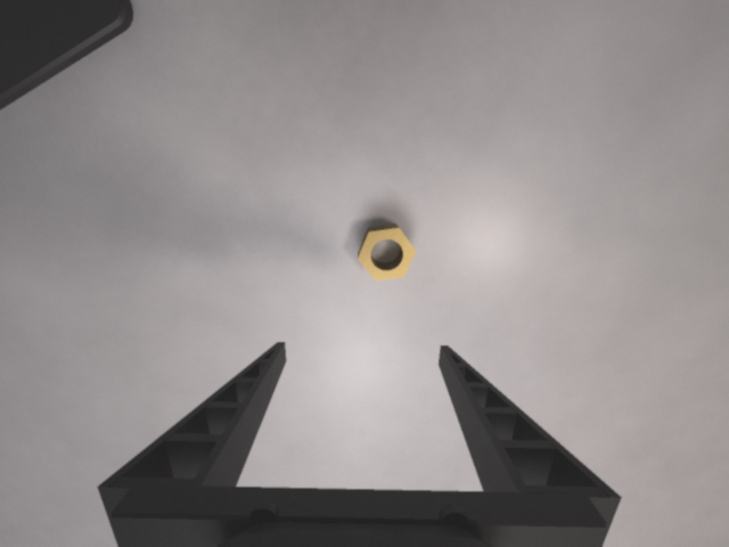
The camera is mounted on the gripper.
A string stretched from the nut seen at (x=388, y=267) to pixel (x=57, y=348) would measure 25.7 cm.
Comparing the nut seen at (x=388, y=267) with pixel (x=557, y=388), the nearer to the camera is the nut seen at (x=388, y=267).
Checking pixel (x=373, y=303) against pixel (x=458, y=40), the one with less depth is pixel (x=458, y=40).
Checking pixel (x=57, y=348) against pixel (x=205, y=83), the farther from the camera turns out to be pixel (x=57, y=348).
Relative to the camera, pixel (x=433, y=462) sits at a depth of 26.2 cm.
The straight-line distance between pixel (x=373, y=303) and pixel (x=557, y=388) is 17.1 cm.
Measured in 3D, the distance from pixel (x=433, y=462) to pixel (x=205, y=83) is 33.3 cm.
